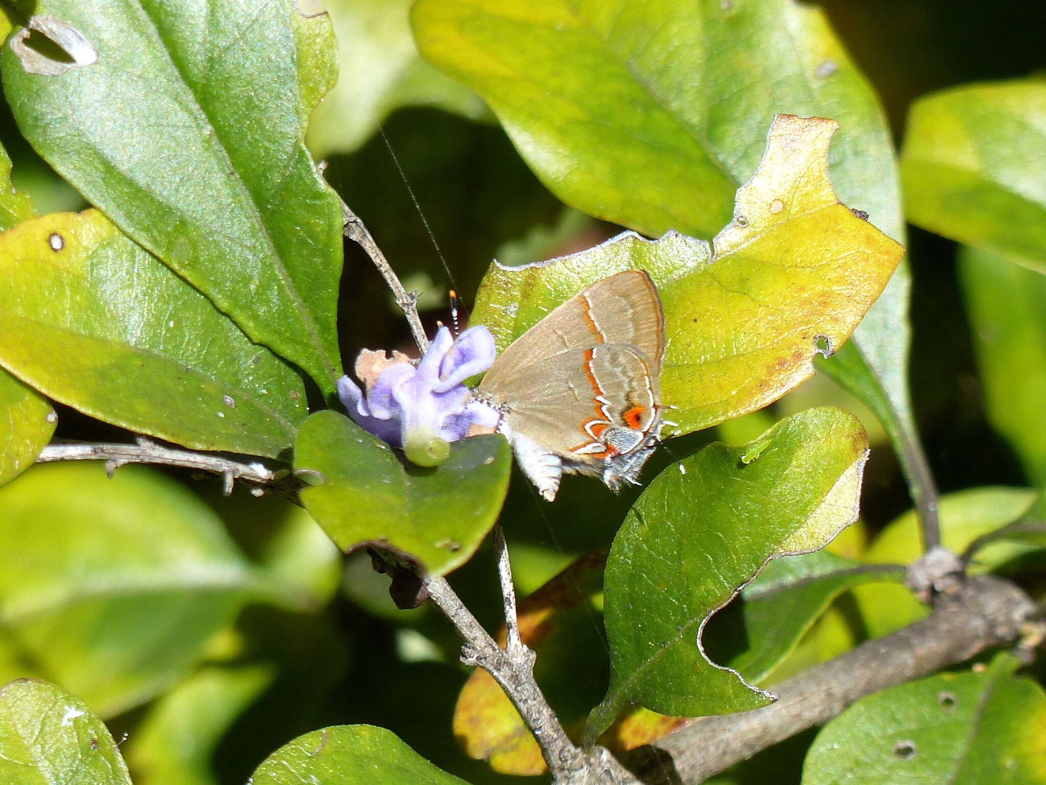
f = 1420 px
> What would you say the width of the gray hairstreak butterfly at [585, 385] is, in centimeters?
1.1 centimeters.
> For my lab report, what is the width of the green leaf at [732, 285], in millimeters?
18 millimeters.
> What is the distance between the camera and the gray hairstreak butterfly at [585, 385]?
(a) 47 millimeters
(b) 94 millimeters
b
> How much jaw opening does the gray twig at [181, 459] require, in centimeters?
0.1 centimeters.
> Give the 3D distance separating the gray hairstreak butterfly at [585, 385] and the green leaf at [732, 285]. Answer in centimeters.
1.2 centimeters.
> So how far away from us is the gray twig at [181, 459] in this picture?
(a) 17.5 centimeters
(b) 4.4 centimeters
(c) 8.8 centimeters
c
